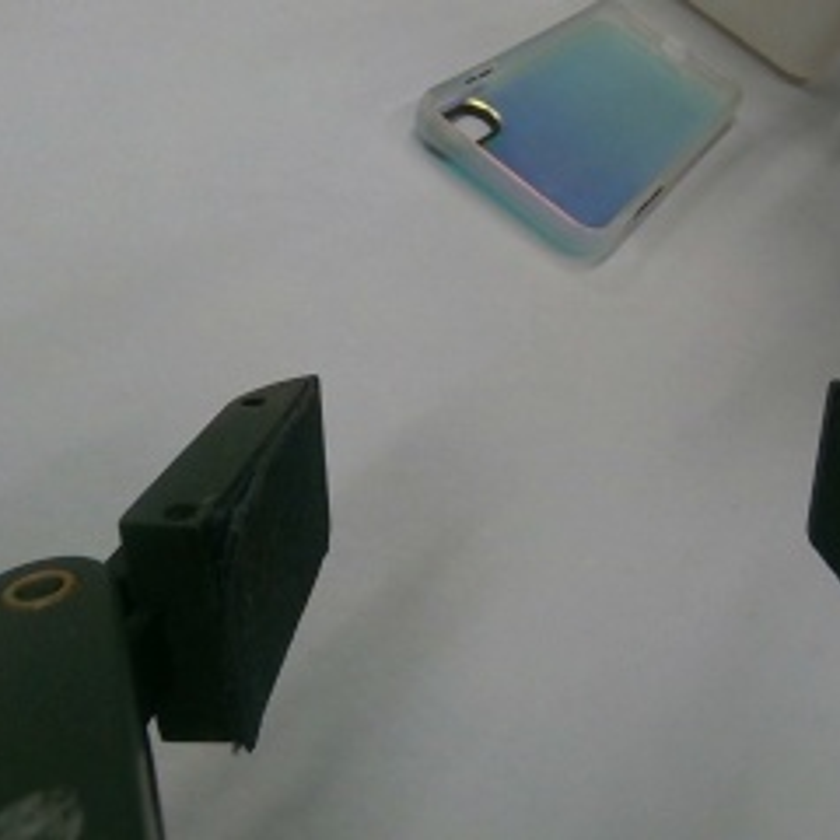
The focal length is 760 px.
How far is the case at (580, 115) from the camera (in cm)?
28.8
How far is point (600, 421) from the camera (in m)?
0.204
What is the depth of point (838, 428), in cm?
10.0
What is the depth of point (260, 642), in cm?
7.6
